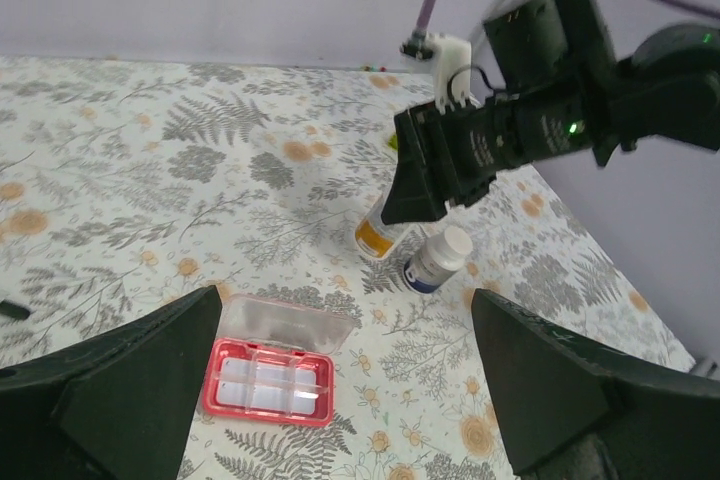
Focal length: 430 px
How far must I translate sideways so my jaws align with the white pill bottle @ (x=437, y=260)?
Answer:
right: 4.0 inches
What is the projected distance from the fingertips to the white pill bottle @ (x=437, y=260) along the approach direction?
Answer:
8.5 inches
